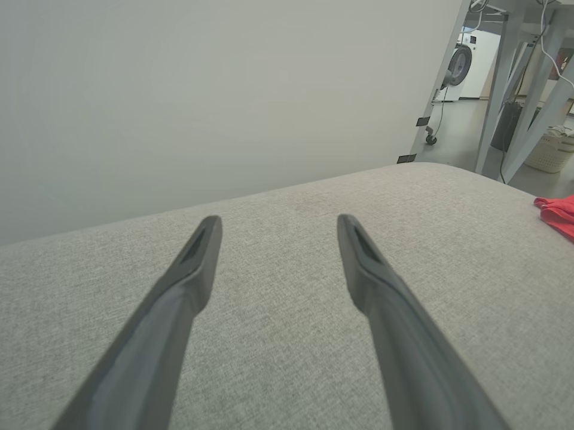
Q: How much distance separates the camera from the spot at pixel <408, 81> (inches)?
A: About 23.7 inches.
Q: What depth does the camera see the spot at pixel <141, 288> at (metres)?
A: About 0.179 metres.
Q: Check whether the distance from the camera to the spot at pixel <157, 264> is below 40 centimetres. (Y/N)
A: Y.
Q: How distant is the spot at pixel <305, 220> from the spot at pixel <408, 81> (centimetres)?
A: About 48.6 centimetres.
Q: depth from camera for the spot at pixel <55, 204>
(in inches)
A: About 15.4 inches.
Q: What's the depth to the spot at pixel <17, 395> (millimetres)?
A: About 116 millimetres.
